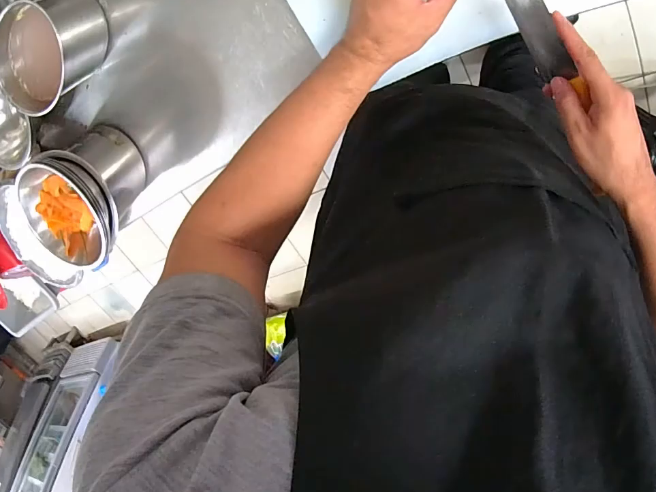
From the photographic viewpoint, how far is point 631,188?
287 mm

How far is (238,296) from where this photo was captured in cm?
29.6

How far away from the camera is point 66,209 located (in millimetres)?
484

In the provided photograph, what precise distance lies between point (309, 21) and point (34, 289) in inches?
49.31

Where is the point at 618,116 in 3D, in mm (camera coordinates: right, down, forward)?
(238, -108, 272)

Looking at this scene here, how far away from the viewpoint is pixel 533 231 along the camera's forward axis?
265 millimetres

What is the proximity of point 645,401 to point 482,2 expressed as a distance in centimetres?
38.6

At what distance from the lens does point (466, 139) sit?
1.404ft

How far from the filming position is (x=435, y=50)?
1.295 ft

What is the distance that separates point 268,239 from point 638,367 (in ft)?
1.034

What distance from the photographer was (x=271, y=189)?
360 mm

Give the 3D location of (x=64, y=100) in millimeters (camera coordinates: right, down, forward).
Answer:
(-404, -214, 511)

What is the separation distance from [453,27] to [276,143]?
0.219 meters

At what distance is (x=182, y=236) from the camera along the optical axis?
0.352 meters

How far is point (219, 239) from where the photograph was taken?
1.128 feet

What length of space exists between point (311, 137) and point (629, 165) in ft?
0.932

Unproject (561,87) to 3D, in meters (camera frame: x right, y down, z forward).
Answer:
(0.208, -0.145, 0.315)
